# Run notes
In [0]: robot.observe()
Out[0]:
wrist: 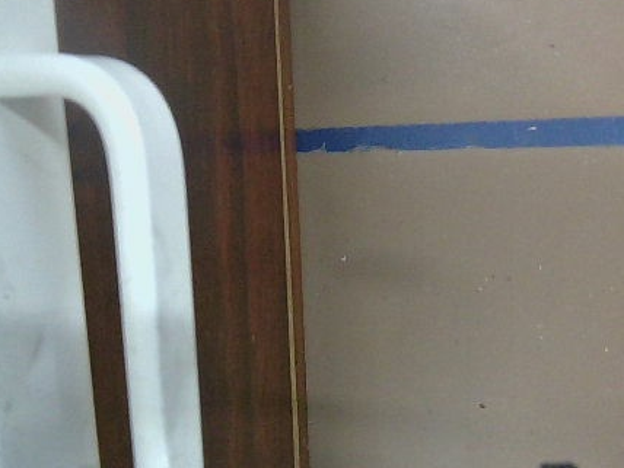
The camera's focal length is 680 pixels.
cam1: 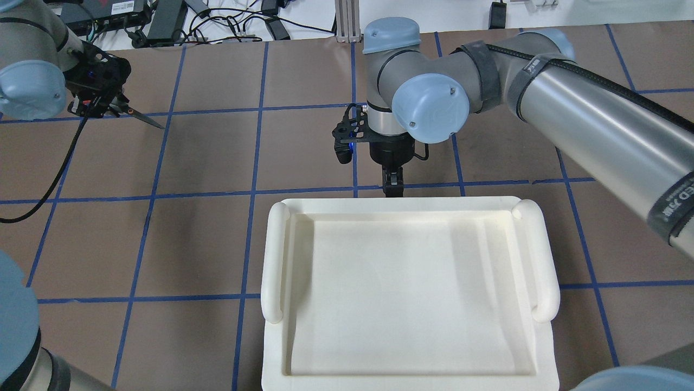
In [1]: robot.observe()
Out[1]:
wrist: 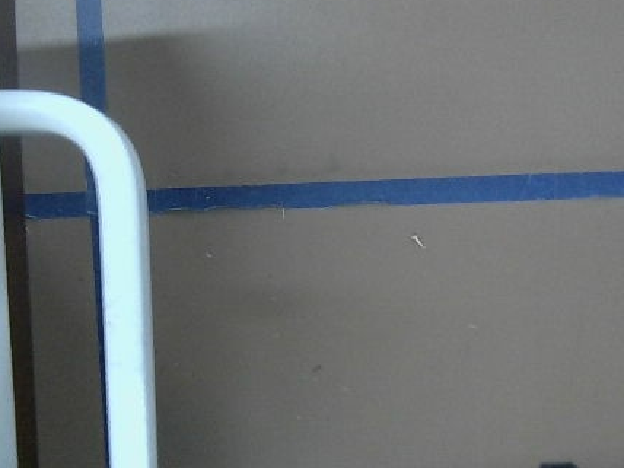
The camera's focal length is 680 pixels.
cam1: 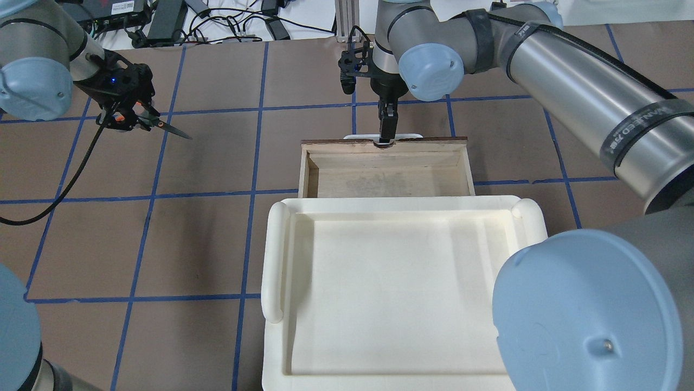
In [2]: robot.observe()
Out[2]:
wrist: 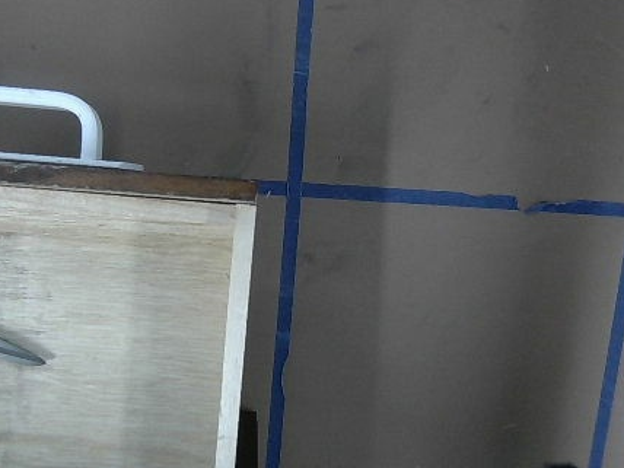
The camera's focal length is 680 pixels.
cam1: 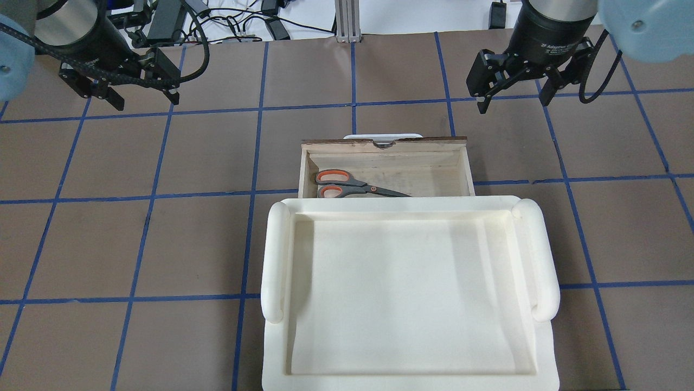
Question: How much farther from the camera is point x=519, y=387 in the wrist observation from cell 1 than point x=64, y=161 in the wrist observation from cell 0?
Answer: 13.1 cm.

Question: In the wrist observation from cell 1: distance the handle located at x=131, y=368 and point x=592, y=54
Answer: 20.9 cm.

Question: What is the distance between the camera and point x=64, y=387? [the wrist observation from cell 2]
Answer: 34.7 cm.

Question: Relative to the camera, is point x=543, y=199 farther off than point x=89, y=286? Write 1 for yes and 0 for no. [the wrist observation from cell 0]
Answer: 1

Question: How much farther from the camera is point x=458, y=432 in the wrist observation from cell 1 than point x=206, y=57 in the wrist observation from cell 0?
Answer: 5.9 cm.

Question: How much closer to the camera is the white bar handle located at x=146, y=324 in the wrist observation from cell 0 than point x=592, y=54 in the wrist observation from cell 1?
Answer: 14.3 cm.

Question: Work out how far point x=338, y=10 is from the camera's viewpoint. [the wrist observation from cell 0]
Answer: 25.9 cm.

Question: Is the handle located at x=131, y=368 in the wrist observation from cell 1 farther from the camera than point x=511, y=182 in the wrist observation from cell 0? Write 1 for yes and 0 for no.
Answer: 0

